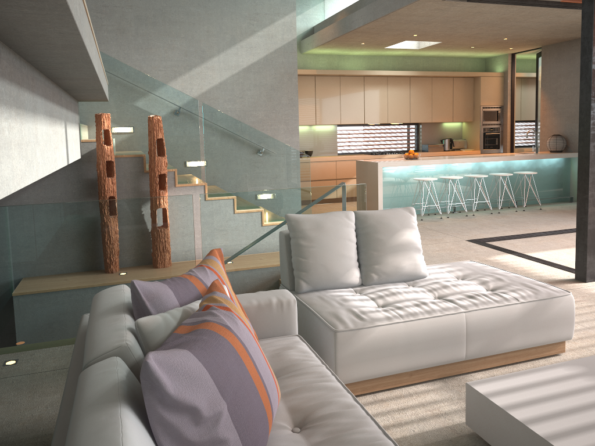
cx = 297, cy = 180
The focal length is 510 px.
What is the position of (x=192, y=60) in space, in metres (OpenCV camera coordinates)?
(-1.43, -1.63, 6.97)

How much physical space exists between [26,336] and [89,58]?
6.83 feet

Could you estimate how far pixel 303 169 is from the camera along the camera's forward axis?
6.20m

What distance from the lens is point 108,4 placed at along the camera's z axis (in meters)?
6.58

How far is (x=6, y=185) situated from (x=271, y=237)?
224cm

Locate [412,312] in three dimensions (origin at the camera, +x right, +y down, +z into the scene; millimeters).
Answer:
(630, 726, 2818)

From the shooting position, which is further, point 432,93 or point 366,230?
point 432,93

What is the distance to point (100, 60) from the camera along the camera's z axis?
3.63 m

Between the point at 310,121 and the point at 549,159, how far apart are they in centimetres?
444

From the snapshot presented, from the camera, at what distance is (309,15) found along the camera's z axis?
10.2 m

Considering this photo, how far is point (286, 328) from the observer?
2.57 m

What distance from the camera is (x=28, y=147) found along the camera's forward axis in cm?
235

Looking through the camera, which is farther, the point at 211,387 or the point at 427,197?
the point at 427,197

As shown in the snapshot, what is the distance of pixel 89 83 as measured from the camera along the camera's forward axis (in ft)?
11.5

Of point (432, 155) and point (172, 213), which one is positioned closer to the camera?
point (172, 213)

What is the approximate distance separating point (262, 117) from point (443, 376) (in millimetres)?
5069

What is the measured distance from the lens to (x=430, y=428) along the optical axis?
7.93 feet

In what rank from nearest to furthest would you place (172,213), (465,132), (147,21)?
(172,213), (147,21), (465,132)

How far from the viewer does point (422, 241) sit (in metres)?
6.41

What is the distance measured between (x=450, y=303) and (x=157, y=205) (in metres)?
2.05

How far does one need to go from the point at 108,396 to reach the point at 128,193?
4414 mm

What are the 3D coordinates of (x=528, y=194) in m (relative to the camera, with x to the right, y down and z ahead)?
(4.14, 0.27, 9.20)

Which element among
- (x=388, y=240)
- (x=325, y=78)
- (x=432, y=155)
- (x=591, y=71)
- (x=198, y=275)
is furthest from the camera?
(x=432, y=155)
